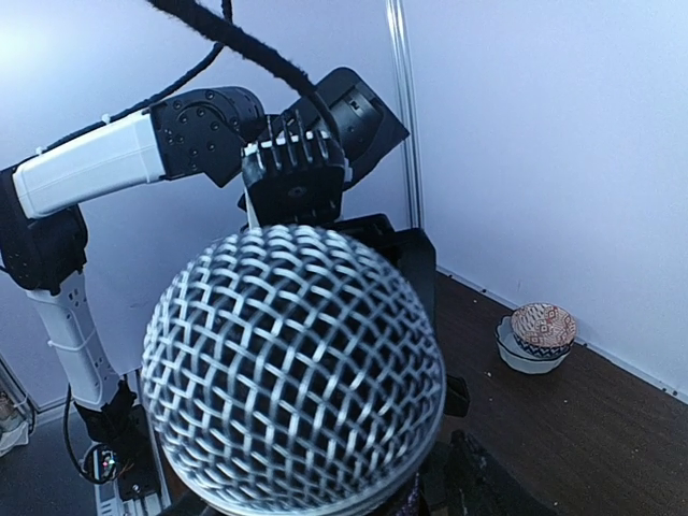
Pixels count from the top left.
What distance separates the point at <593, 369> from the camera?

About 50.7 cm

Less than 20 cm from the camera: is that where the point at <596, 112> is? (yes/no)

No

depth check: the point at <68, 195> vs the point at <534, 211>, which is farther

The point at <534, 211>

